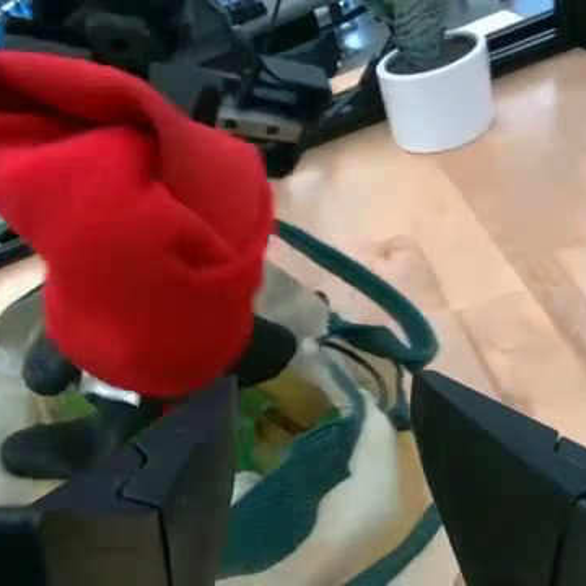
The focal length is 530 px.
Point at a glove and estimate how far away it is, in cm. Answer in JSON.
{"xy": [113, 244], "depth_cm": 11.7}
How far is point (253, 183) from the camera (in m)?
0.131
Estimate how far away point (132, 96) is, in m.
0.115
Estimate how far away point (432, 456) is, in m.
0.095
